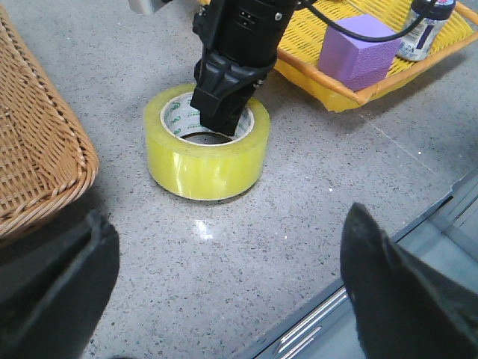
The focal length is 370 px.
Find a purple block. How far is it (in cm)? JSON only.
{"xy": [357, 63], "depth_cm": 39.7}
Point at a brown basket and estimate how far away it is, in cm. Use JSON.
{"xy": [48, 158], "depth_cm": 31.2}
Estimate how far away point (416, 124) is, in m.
0.42
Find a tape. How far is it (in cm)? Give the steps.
Position in the image: (203, 171)
Opposite edges: (145, 132), (264, 156)
Span in the image = √((264 - 145)² + (156 - 132)²) = 121 px
Actual span ≈ 10.3 cm
Depth = focal length × actual span / span in the image = 370 × 10.3 / 121 = 31.5 cm
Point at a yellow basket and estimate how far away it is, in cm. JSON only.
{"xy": [301, 44], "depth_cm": 49.9}
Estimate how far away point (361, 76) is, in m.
0.42
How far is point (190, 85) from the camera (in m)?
0.35
